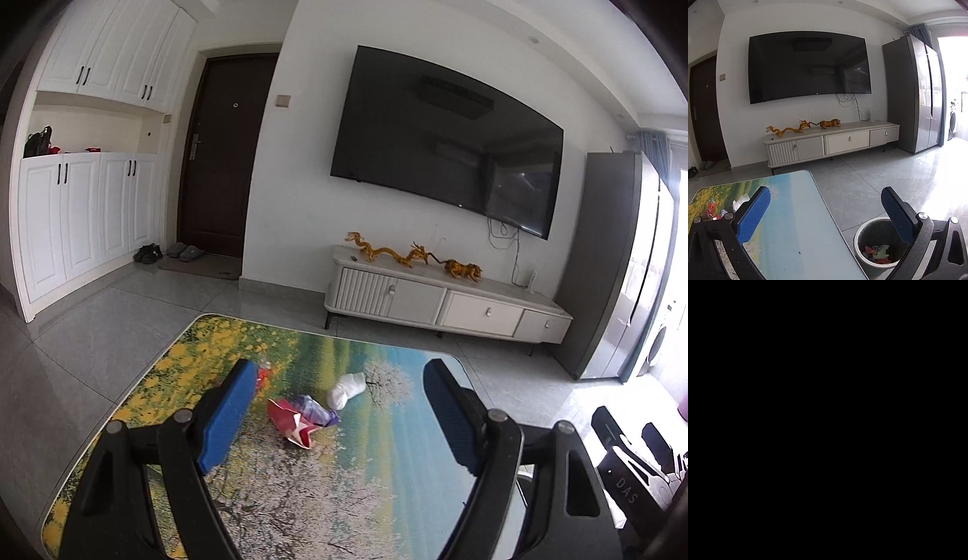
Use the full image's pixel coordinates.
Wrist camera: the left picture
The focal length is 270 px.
Operator: Estimate how far from the lens the purple wrapper at <319, 412> is.
A. 1.1ft
B. 0.3ft
C. 0.6ft
Robot: A
Operator: What's the length of the vector from the desk at <387, 496> to the red wrapper at <290, 420>?
A. 0.7ft
B. 0.5ft
Robot: B
Operator: Work out how far point <366, 216> is from the camera's viewpoint.
A. 4.9ft
B. 2.5ft
Robot: A
